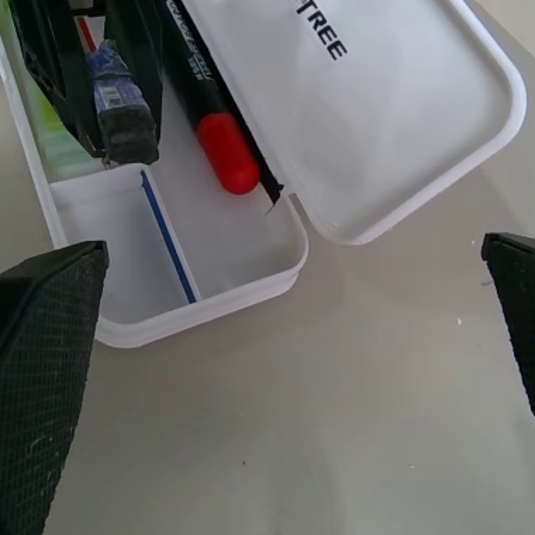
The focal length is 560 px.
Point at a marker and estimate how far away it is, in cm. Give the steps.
Location: (218, 131)
Opposite edges: (177, 91), (211, 74)
Size in pixels = sqrt((211 - 177)^2 + (91 - 74)^2) = 38 px
True size ≈ 1.8 cm
Depth = focal length * true size / size in pixels = 560 * 1.8 / 38 = 26.5 cm
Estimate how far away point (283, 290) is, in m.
0.22
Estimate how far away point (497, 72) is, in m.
0.17
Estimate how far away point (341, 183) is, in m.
0.21
